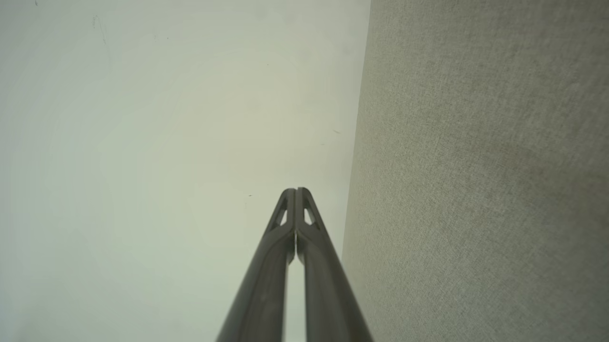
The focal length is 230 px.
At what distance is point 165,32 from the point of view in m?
0.305
